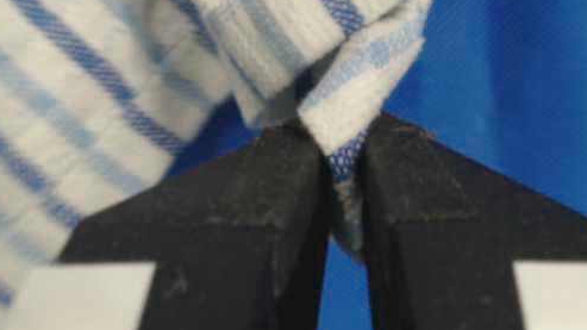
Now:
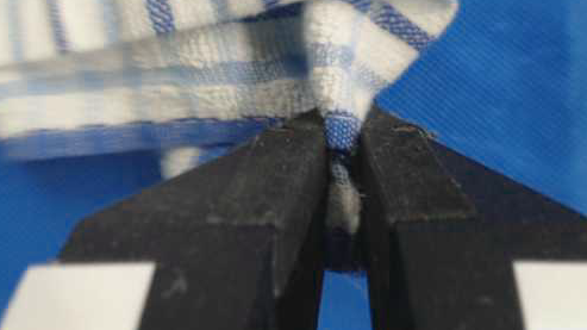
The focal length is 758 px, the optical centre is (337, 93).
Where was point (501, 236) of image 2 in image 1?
on the gripper
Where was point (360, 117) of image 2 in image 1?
moved
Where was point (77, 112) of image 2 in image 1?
out of view
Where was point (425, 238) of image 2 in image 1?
on the gripper
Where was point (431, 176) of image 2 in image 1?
on the gripper
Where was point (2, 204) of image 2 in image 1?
out of view
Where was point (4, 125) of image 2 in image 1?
out of view
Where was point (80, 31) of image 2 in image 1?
out of view
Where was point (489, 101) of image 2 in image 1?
hidden
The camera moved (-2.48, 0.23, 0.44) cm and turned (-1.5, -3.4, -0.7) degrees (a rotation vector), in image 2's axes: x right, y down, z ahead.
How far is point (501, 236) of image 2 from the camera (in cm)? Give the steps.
In image 1: it moves with the camera, so can't triangulate
Depth by eye ≈ 8.4 cm
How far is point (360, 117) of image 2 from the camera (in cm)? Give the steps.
In image 1: it moved, so can't triangulate
Depth by eye ≈ 13.2 cm
